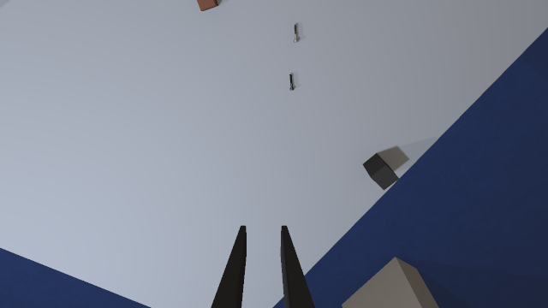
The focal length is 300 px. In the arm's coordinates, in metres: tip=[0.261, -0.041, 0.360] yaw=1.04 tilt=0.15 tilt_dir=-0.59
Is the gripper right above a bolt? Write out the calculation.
Bolt: at (291, 83)
Spot straight below the gripper: (267, 83)
Error right in the image ≈ 0.030 m
Error up in the image ≈ 0.002 m
Image right, in the arm's axes = (cos(yaw), sin(yaw)) = (cos(1.04), sin(1.04)) = (0.506, 0.862)
Image up, in the arm's axes = (-sin(yaw), cos(yaw)) = (-0.862, 0.506)
Move = error right × image right + error up × image up = 0.030 × (0.506, 0.862) + 0.002 × (-0.862, 0.506) = (0.013, 0.027) m
Goal = tip + move = (0.261, -0.041) + (0.013, 0.027) = (0.274, -0.014) m
Distance to move = √(0.013² + 0.027²) = 0.030 m
Lined up (within 0.02 m)? 0.030 ≥ 0.02, so no
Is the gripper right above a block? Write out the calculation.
Block: at (380, 171)
Spot straight below the gripper: (267, 83)
Error right in the image ≈ 0.149 m
Error up in the image ≈ -0.103 m
Image right, in the arm's axes = (cos(yaw), sin(yaw)) = (cos(1.04), sin(1.04)) = (0.506, 0.862)
Image up, in the arm's axes = (-sin(yaw), cos(yaw)) = (-0.862, 0.506)
Move = error right × image right + error up × image up = 0.149 × (0.506, 0.862) + (-0.103) × (-0.862, 0.506) = (0.164, 0.076) m
Goal = tip + move = (0.261, -0.041) + (0.164, 0.076) = (0.425, 0.035) m
Distance to move = √(0.164² + 0.076²) = 0.181 m
Lined up (within 0.02 m)? 0.181 ≥ 0.02, so no
